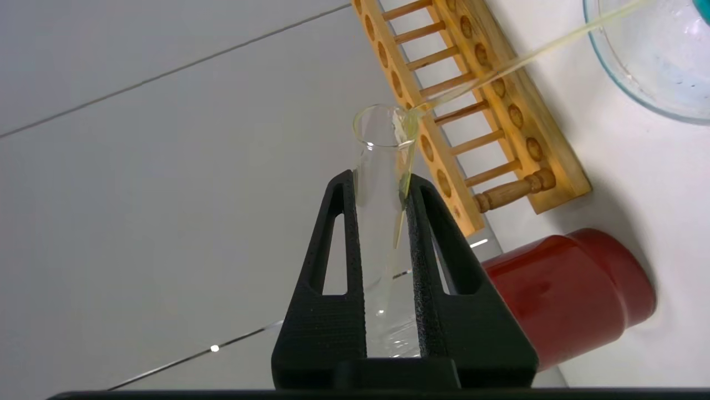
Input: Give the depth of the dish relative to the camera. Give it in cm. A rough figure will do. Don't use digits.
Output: Fourteen centimetres.
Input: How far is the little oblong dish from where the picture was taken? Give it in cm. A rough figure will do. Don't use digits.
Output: Not in the image.
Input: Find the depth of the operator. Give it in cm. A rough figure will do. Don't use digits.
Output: No operator in this image.
